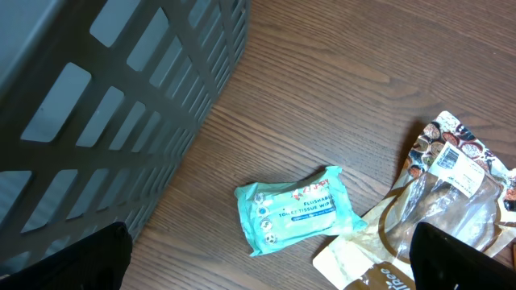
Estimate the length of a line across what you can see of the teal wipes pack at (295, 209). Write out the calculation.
Real size ≈ 12.1 cm
Opposite edges: (241, 223), (348, 196)
Size in pixels = √((348 − 241)² + (223 − 196)²) = 110 px
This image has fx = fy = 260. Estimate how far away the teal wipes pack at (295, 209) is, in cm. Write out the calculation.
Distance from the camera = focal length × real size ÷ size in pixels = 260 × 12.1 ÷ 110 = 28.6 cm
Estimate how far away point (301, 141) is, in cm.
31.2
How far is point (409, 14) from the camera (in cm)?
32.9
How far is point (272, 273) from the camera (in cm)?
29.6
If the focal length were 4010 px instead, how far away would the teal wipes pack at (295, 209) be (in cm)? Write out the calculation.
Distance from the camera = focal length × real size ÷ size in pixels = 4010 × 12.1 ÷ 110 = 441.1 cm
